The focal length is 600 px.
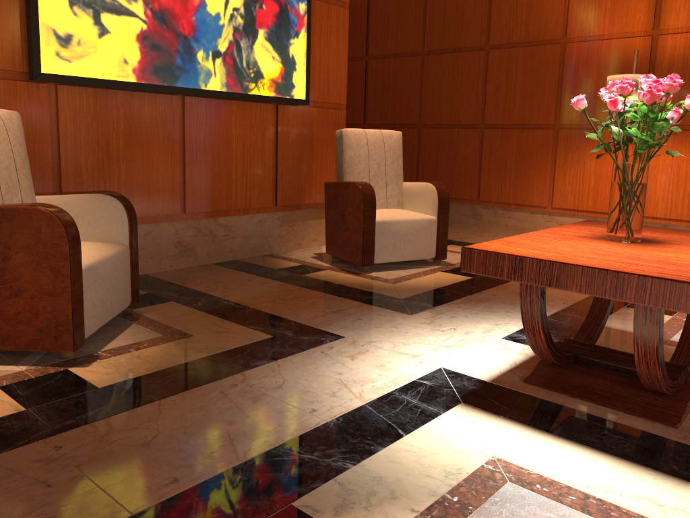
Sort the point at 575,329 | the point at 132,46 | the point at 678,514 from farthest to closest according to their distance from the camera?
1. the point at 132,46
2. the point at 575,329
3. the point at 678,514

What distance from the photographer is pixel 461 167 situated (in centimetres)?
649

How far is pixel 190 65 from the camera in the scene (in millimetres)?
3728

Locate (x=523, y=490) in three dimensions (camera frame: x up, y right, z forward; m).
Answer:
(-0.65, 0.45, 1.52)

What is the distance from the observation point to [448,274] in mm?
4052

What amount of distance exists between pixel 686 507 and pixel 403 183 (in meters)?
3.33

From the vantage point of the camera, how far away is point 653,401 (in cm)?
202

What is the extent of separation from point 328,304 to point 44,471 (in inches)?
71.5

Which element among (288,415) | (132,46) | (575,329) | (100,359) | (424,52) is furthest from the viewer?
(424,52)

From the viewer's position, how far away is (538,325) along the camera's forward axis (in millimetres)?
2014

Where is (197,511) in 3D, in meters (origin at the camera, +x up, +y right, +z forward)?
(-0.65, -0.35, 1.40)

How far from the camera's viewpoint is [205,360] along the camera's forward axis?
235 cm

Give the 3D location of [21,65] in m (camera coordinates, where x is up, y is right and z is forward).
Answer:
(0.87, -1.66, 3.06)

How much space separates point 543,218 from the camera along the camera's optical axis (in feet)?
19.7

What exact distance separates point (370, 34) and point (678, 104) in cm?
351

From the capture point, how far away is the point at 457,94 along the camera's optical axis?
6.44 meters

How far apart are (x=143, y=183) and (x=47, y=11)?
106cm

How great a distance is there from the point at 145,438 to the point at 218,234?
8.34ft

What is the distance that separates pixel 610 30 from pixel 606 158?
1.13 meters

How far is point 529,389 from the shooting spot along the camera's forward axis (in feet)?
7.09

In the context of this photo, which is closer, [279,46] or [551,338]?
[551,338]

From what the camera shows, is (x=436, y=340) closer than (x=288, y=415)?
No

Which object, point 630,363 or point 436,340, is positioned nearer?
point 630,363
